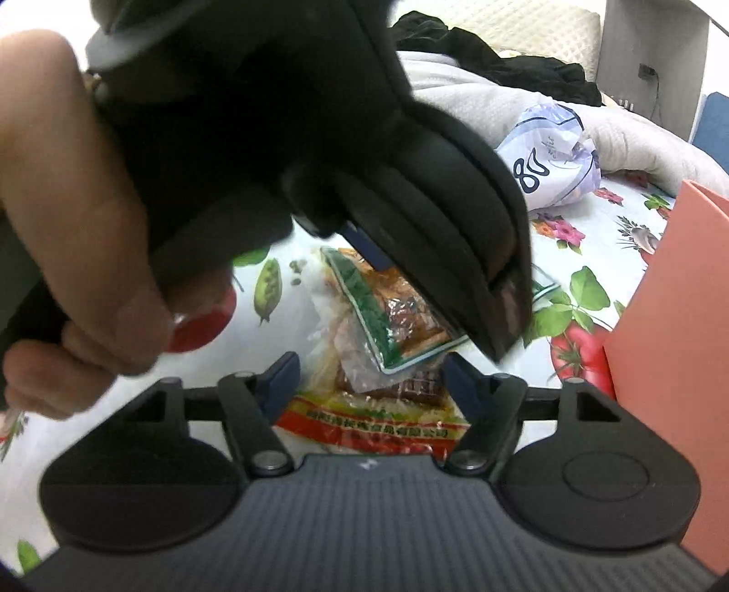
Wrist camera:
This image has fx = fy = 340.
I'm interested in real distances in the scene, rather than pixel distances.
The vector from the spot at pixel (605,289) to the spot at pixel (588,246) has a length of 6 centimetres.
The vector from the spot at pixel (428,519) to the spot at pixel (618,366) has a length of 19 centimetres.
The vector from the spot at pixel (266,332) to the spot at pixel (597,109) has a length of 61 centimetres.
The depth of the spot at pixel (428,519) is 4 centimetres.
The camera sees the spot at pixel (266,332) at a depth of 19 centimetres.
